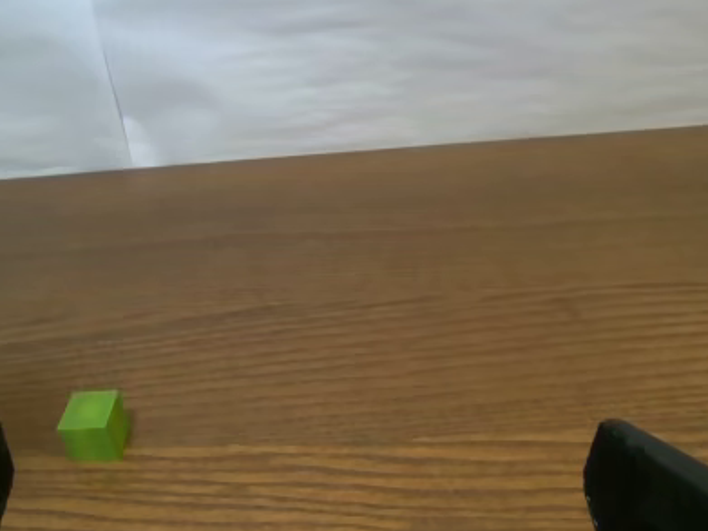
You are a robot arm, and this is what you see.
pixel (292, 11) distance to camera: 0.556 m.
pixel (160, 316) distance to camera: 0.410 m.
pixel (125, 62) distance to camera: 0.574 m.
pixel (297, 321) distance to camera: 0.399 m.
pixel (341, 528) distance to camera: 0.270 m.
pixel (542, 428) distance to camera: 0.316 m.
